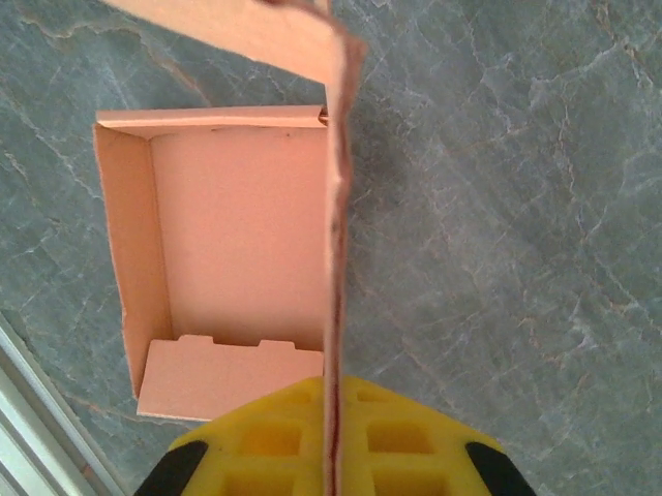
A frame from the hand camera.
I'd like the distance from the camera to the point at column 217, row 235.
0.224 metres.

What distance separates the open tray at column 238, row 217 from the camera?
0.220 metres.

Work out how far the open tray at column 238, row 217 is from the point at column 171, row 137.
0.054 metres.

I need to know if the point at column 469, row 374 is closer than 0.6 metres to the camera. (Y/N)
Y.

